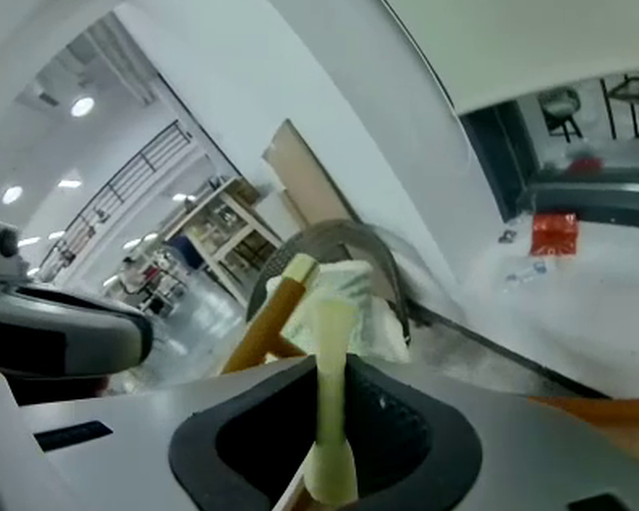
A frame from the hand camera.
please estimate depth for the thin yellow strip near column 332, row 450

9.6 centimetres or so.

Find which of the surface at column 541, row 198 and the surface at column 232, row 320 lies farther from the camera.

The surface at column 232, row 320.

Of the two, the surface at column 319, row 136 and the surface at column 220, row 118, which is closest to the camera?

The surface at column 319, row 136 is closest.

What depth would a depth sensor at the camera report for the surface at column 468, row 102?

Roughly 40.0 centimetres from the viewpoint.

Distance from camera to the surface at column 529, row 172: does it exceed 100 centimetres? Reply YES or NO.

NO

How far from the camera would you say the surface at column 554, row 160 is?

That's 58.8 centimetres.

